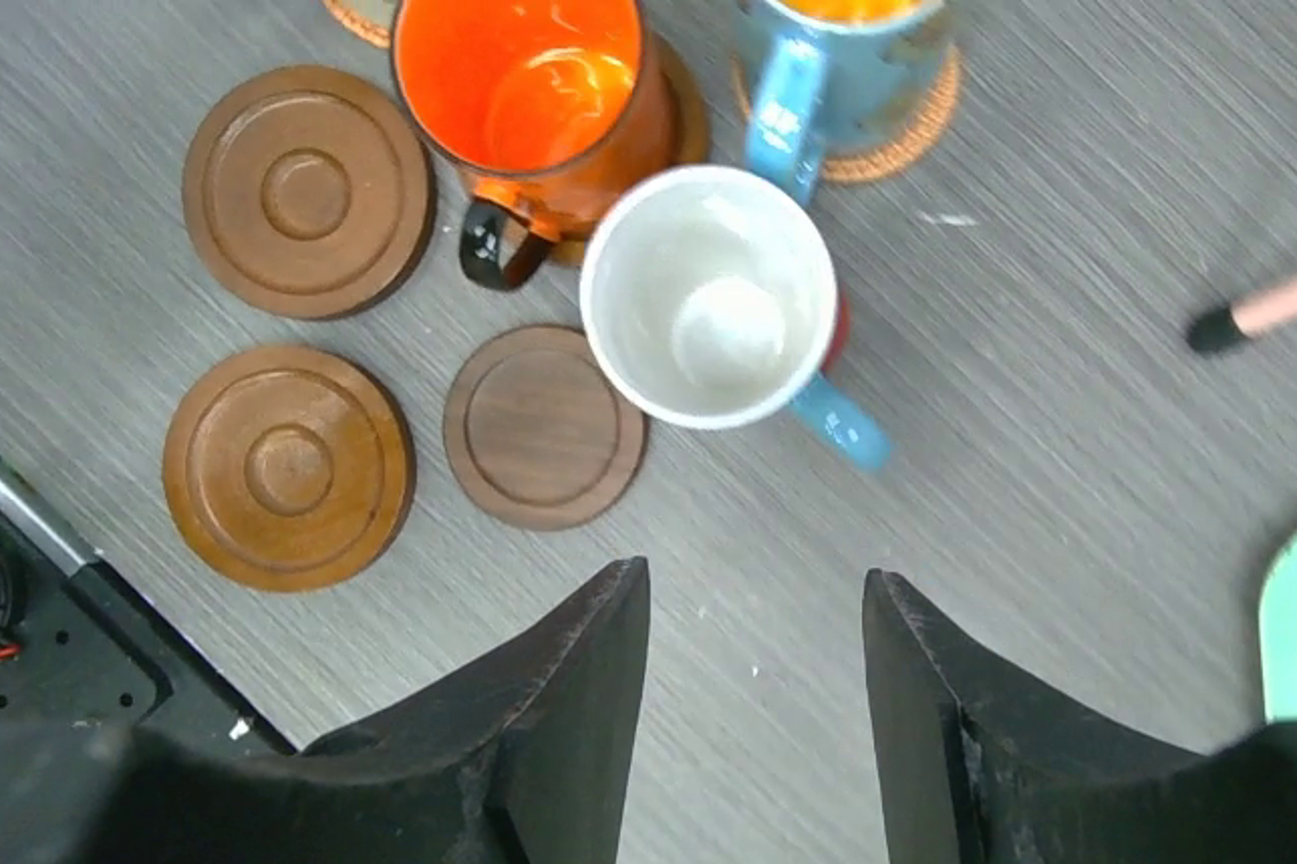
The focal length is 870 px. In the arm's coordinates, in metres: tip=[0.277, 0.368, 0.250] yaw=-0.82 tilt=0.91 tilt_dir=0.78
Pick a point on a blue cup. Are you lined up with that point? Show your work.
Blue cup: at (834, 75)
Spot straight below the gripper: (776, 537)
Error right in the picture ≈ 0.021 m
Error up in the picture ≈ 0.153 m
Picture right, in the arm's axes = (cos(yaw), sin(yaw)) = (cos(-0.82), sin(-0.82)) = (0.682, -0.731)
Picture up, in the arm's axes = (-sin(yaw), cos(yaw)) = (0.731, 0.682)
Move = error right × picture right + error up × picture up = 0.021 × (0.682, -0.731) + 0.153 × (0.731, 0.682) = (0.126, 0.089) m
Goal = tip + move = (0.277, 0.368) + (0.126, 0.089) = (0.403, 0.457) m
Length of the move = √(0.126² + 0.089²) = 0.154 m
Lined up (within 0.02 m)? 0.154 ≥ 0.02, so no
